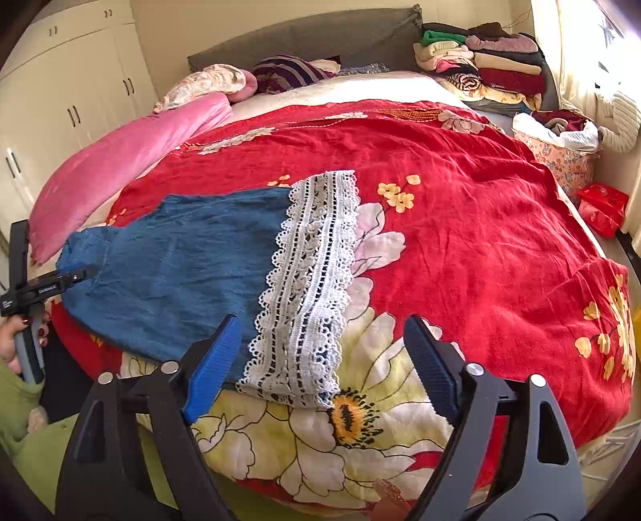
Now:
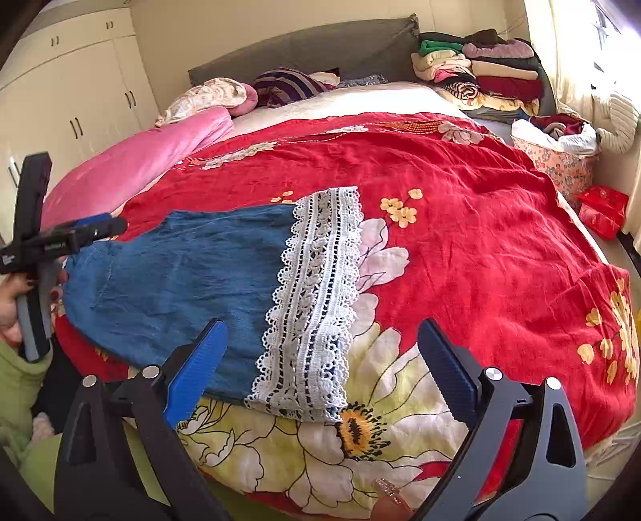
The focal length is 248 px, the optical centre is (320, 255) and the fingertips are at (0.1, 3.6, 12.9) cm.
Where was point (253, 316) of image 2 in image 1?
[247, 298]
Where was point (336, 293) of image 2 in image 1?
[330, 276]
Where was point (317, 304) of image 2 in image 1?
[310, 287]
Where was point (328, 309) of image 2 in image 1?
[322, 292]
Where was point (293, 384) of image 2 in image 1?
[284, 368]
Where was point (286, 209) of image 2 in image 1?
[282, 192]
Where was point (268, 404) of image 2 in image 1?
[259, 388]
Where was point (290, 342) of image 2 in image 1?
[282, 325]
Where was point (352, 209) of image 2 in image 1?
[348, 193]
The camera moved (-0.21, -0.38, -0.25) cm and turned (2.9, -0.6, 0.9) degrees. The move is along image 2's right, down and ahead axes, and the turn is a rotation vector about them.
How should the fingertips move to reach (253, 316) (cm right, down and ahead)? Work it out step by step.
In image 1: (247, 298)
Lens distortion: small
Without the rotation = (247, 298) rotated by (-2.9, 0.6, -0.9) degrees = (250, 312)
Disparity in y = 312 - 316 = -4 px, too small to triangulate
Depth by eye: about 18.5 cm
Right of the camera: about -5.2 cm
Down from the camera: about 4.8 cm
From the fingertips = (right, down, depth) - fingertips = (-5.2, 4.8, 18.5) - (0.1, 3.6, 12.9) = (-5.3, 1.2, 5.6) cm
Between the fingers? no
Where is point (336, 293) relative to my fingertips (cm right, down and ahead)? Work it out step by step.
In image 1: (330, 276)
Lens distortion: small
Without the rotation = (330, 276) rotated by (-2.9, 0.6, -0.9) degrees = (333, 289)
Disparity in y = 289 - 293 = -4 px, too small to triangulate
Depth by eye: about 17.4 cm
Right of the camera = (x - centre x) * depth / focal length = (336 - 320) * 17.4 / 248 = 1.1 cm
Down from the camera = (y - centre y) * depth / focal length = (293 - 255) * 17.4 / 248 = 2.7 cm
From the fingertips = (right, down, depth) - fingertips = (1.1, 2.7, 17.4) - (0.1, 3.6, 12.9) = (1.0, -0.9, 4.5) cm
Between the fingers? no
